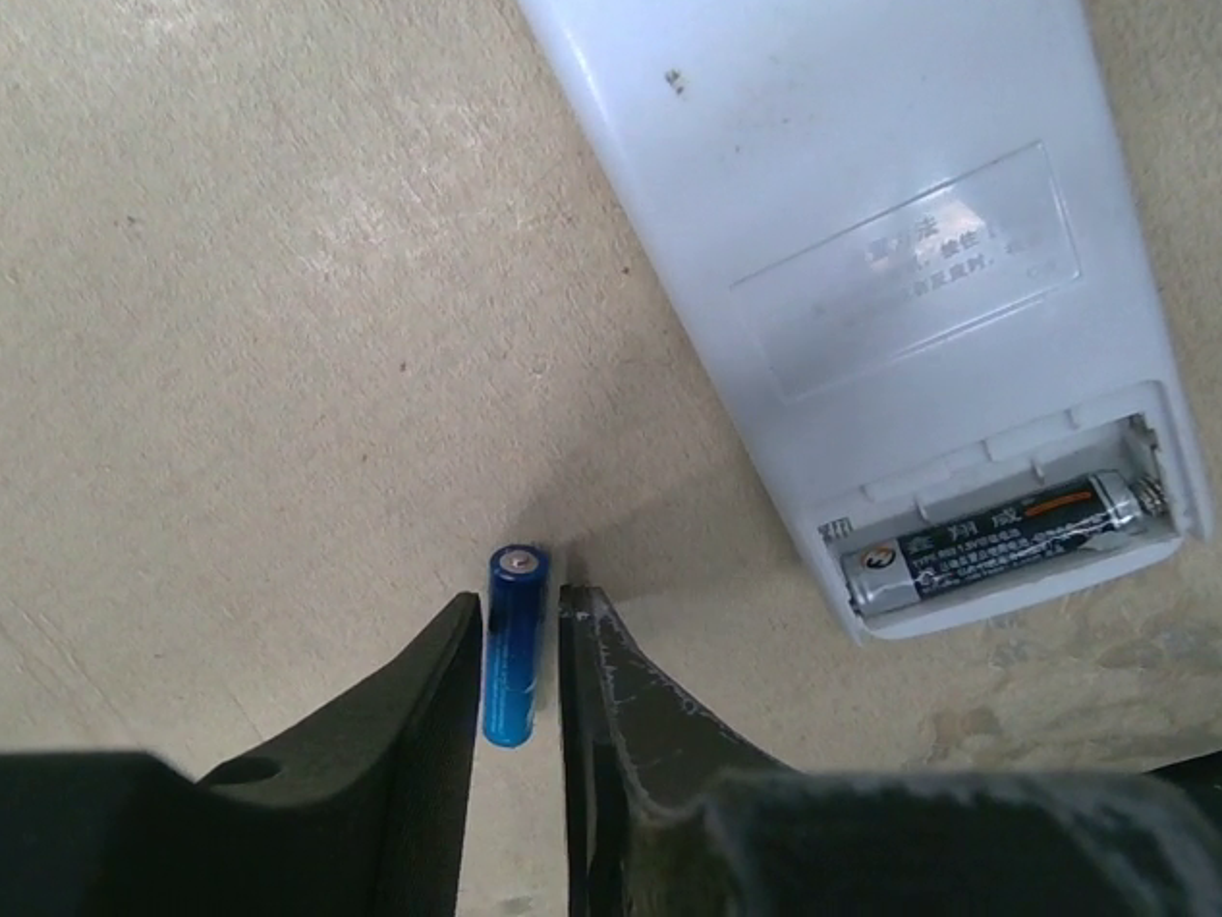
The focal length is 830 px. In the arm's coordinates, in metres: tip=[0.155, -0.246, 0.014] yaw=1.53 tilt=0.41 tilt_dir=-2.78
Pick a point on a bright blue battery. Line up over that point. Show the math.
Bright blue battery: at (514, 622)
Going straight down, the gripper lands at: (532, 597)
Error right in the picture ≈ -0.003 m
Error up in the picture ≈ -0.003 m
Picture right, in the arm's axes = (cos(yaw), sin(yaw)) = (cos(1.53), sin(1.53)) = (0.041, 0.999)
Picture up, in the arm's axes = (-sin(yaw), cos(yaw)) = (-0.999, 0.041)
Move = error right * picture right + error up * picture up = -0.003 * (0.041, 0.999) + (-0.003) * (-0.999, 0.041) = (0.003, -0.003) m
Target = tip + move = (0.155, -0.246) + (0.003, -0.003) = (0.158, -0.249) m
Distance to move = sqrt(0.003^2 + (-0.003)^2) = 0.004 m
Lined up already (within 0.02 m)? 0.004 < 0.02, so yes
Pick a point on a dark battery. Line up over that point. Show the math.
Dark battery: at (1016, 535)
Going straight down, the gripper lands at: (532, 597)
Error right in the picture ≈ 0.074 m
Error up in the picture ≈ 0.025 m
Picture right, in the arm's axes = (cos(yaw), sin(yaw)) = (cos(1.53), sin(1.53)) = (0.041, 0.999)
Picture up, in the arm's axes = (-sin(yaw), cos(yaw)) = (-0.999, 0.041)
Move = error right * picture right + error up * picture up = 0.074 * (0.041, 0.999) + 0.025 * (-0.999, 0.041) = (-0.022, 0.075) m
Target = tip + move = (0.155, -0.246) + (-0.022, 0.075) = (0.133, -0.171) m
Distance to move = sqrt((-0.022)^2 + 0.075^2) = 0.078 m
Lined up already (within 0.02 m)? 0.078 >= 0.02, so no
